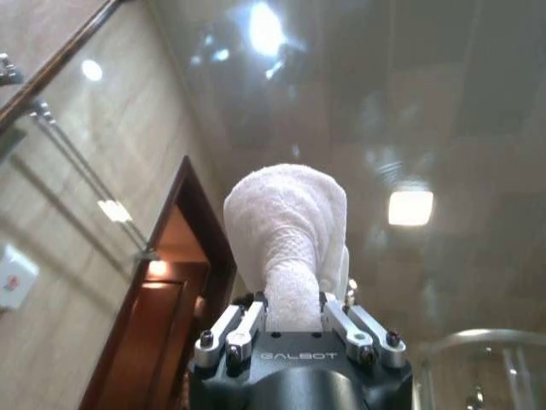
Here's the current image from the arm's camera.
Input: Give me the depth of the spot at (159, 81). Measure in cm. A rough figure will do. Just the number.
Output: 131
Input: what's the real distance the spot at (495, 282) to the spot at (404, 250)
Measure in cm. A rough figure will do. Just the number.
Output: 65
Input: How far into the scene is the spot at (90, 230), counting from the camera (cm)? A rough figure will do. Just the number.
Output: 95
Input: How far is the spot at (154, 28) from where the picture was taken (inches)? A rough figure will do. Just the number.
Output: 51
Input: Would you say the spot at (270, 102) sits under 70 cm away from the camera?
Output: no
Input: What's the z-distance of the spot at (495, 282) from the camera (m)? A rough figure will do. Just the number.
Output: 1.89
